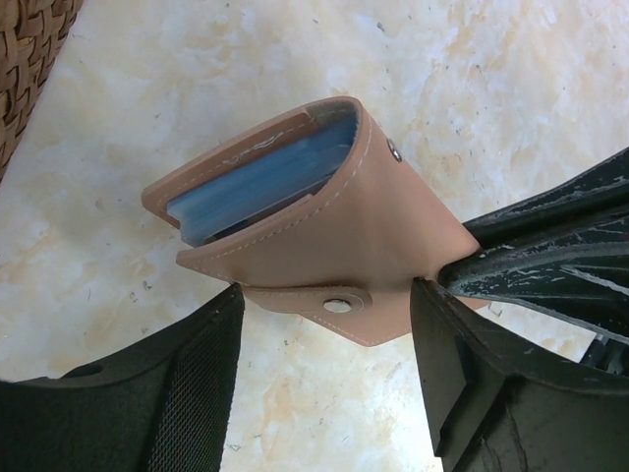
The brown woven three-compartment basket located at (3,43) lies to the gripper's left.
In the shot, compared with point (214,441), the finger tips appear higher.
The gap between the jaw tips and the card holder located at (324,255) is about 2.8 cm.
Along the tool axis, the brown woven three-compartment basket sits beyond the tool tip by 2.7 cm.
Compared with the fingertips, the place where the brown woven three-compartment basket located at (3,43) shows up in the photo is higher.
